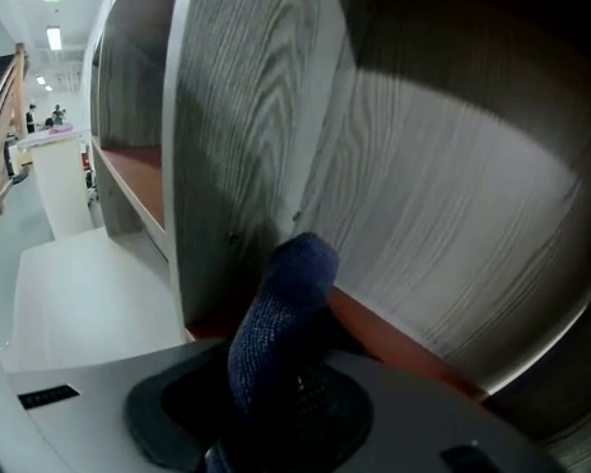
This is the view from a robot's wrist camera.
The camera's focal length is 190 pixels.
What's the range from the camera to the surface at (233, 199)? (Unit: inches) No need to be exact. About 3 in from the camera.
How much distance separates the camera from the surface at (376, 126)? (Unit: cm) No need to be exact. About 14 cm.
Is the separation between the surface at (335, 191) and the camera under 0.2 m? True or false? true
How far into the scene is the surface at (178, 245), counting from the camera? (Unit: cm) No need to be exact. It's 7 cm away.
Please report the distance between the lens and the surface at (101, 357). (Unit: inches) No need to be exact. 8 in or so.
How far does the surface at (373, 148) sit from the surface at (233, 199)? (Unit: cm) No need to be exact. I get 12 cm.
